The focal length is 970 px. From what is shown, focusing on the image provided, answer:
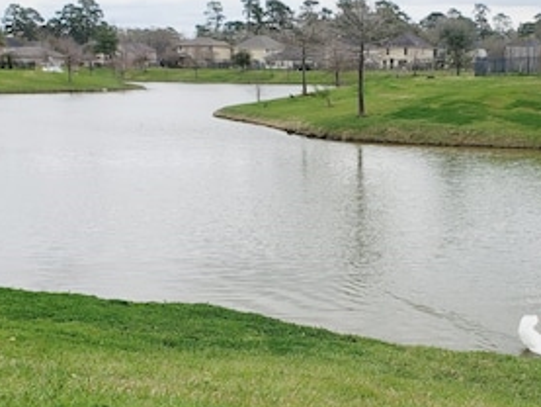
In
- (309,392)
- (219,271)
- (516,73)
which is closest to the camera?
(309,392)

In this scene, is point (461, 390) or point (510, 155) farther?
point (510, 155)

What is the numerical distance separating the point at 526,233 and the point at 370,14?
120 ft

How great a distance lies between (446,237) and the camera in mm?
21444

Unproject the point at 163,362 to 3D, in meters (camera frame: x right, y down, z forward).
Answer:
(-1.09, 1.63, 10.05)

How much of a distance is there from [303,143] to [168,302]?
30922mm

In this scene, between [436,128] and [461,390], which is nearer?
[461,390]

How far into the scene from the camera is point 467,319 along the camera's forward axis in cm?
1500

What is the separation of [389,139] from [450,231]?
2423 cm

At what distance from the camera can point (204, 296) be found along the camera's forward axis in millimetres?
16596

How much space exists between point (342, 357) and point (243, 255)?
28.0ft

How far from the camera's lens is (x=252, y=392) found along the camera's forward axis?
8461 mm

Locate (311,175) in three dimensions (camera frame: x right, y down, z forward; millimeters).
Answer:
(1421, -973, 33271)

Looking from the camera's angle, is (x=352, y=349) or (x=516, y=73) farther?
(x=516, y=73)

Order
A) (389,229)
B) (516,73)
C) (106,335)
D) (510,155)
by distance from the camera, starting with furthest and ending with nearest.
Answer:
(516,73) > (510,155) > (389,229) > (106,335)

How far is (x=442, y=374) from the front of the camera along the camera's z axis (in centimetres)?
1072

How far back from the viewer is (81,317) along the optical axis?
41.8 ft

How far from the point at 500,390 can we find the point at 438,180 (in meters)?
22.1

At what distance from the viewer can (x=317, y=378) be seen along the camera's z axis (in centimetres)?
967

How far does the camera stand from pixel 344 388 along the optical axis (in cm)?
923

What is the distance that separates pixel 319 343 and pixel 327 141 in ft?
114

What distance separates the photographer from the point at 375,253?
1975cm

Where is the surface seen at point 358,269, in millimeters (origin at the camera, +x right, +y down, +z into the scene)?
(1681, 1251, 18390)
